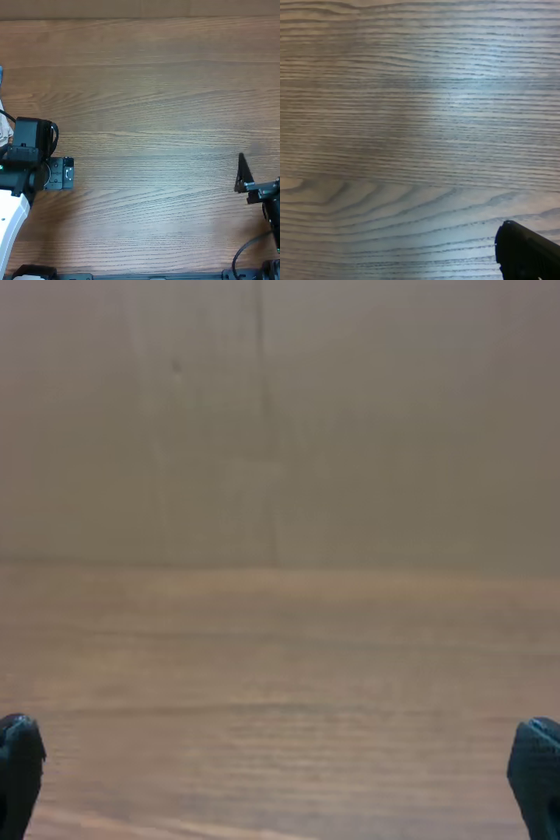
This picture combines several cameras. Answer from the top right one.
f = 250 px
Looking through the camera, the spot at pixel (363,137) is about 21 cm away.
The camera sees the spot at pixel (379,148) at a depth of 22 cm.
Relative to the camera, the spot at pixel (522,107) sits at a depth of 21 cm.
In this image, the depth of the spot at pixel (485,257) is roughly 23 cm.
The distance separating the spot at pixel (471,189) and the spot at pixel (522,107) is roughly 8 cm.
